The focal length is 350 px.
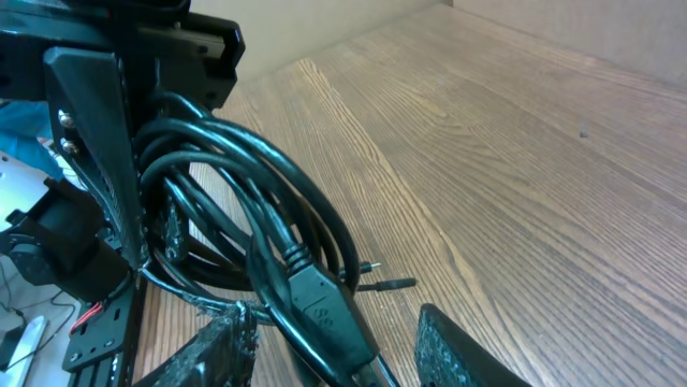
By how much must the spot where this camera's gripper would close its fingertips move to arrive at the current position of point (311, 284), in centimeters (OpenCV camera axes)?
(-0.8, -0.8, 0.5)

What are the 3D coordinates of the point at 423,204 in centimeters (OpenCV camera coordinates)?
(10.2, 1.6, 42.8)

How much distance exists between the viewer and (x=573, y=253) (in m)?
0.33

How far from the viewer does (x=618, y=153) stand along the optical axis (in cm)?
40.6

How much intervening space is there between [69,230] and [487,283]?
1.366ft

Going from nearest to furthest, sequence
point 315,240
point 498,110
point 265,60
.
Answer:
1. point 315,240
2. point 498,110
3. point 265,60

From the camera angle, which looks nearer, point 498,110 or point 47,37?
point 47,37

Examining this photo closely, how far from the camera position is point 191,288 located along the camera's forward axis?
5.42 inches

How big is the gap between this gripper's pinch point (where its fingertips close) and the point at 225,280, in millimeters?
65

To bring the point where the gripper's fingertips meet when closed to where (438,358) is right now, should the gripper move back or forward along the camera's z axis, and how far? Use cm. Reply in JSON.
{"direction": "back", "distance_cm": 1.9}

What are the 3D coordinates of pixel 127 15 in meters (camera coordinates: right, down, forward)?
(-0.082, -0.068, 0.132)

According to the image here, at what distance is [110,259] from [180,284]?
1.095 feet

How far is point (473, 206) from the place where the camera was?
40.5 cm

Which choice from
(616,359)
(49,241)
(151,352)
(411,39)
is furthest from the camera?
(411,39)

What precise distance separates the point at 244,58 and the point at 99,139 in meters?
0.82

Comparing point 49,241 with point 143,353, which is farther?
point 143,353

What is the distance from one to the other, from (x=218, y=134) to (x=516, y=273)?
319 mm

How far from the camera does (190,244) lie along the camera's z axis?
0.14 m

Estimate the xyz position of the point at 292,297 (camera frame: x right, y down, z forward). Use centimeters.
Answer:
(-1.4, 3.0, 10.0)

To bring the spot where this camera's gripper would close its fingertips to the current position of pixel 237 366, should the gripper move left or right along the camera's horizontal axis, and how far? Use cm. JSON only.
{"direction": "left", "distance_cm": 2.2}

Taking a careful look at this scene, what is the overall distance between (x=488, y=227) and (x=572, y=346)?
136 mm

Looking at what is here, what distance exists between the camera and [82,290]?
15.15 inches

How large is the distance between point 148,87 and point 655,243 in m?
0.42

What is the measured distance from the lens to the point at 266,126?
26.90 inches

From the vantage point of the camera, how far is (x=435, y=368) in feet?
0.26

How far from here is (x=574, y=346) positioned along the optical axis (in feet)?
0.91

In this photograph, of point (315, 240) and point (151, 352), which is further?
point (151, 352)
